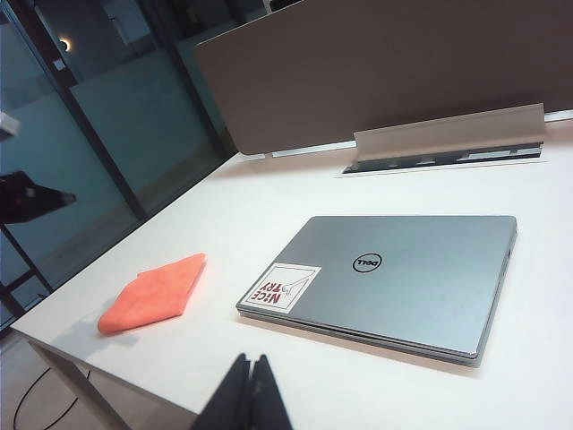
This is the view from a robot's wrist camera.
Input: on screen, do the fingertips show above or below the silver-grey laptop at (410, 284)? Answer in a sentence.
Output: The fingertips appear below the silver-grey laptop at (410, 284) in the frame.
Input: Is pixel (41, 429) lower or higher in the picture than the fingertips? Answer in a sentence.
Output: In the picture, pixel (41, 429) appears lower than the fingertips.
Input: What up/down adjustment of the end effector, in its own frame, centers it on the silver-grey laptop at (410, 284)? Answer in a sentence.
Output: The gripper's vertical error to the silver-grey laptop at (410, 284), expressed in its own frame, is 24.2 cm down.
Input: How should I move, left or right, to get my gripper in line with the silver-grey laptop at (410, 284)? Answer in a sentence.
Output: Horizontally, the silver-grey laptop is offset from the gripper to the right.
